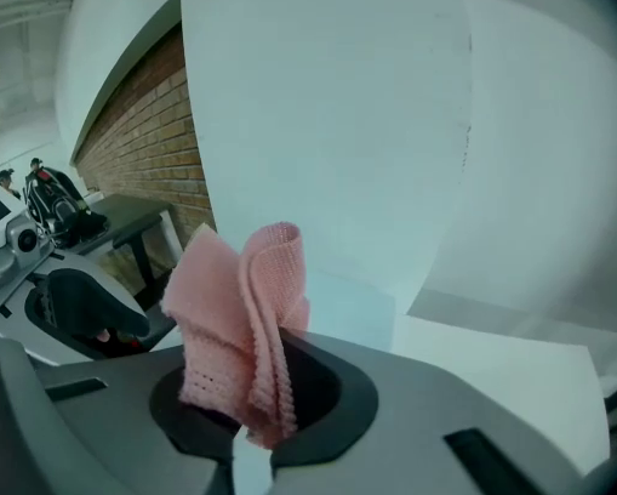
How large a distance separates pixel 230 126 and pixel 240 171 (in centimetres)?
7.4

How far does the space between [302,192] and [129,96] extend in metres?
1.075

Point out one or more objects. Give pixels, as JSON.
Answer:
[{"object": "cloth", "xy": [243, 314]}]

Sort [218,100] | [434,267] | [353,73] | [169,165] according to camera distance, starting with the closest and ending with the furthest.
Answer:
[353,73] → [218,100] → [434,267] → [169,165]

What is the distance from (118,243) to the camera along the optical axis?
1.550ft

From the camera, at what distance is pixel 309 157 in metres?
0.217

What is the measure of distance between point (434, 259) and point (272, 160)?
0.256 metres

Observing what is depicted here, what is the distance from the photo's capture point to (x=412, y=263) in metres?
0.237

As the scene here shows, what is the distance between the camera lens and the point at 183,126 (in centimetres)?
46.5

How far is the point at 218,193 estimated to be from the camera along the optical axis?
31.8 centimetres

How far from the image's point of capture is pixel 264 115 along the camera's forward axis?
20.6 cm

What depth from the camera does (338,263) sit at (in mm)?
288

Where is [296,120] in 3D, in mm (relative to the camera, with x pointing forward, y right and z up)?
(197, -11, 157)

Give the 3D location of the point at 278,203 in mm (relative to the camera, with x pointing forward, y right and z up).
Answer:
(274, -46, 69)

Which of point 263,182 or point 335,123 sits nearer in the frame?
point 335,123

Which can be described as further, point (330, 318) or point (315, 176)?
point (330, 318)

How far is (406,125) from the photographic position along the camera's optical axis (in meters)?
0.159

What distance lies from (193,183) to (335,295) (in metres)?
0.651
